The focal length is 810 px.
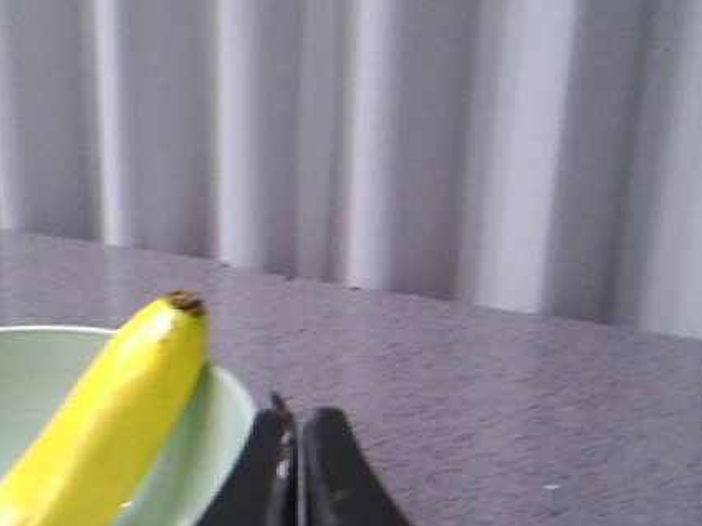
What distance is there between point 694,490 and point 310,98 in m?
0.432

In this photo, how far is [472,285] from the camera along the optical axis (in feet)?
2.316

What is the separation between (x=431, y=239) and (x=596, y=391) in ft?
0.706

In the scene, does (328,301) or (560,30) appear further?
(328,301)

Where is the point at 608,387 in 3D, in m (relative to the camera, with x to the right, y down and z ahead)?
(0.166, 0.081, 0.542)

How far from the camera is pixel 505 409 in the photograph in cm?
50.6

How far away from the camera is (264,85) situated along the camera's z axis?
697mm

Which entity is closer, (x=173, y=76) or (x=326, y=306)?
(x=326, y=306)

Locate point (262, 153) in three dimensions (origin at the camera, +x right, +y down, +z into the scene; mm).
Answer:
(-79, -98, 718)

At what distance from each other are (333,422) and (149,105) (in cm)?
68.4

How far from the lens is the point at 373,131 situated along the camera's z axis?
2.216 ft

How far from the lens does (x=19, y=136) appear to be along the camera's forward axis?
2.613ft

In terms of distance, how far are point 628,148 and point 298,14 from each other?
0.950 ft

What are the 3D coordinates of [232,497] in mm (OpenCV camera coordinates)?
(-13, 26, 89)

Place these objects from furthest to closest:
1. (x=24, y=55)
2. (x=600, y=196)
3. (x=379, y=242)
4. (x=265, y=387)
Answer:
(x=24, y=55), (x=379, y=242), (x=600, y=196), (x=265, y=387)

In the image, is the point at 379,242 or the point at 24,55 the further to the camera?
the point at 24,55

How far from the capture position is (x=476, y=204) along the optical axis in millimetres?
688

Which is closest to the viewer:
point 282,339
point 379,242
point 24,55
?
point 282,339

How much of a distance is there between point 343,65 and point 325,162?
87mm

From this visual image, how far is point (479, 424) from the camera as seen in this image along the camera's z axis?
1.603 feet

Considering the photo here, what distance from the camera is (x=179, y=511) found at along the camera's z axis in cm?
31.5

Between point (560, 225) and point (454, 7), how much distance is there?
0.191 meters

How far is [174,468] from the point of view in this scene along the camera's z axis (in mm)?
328
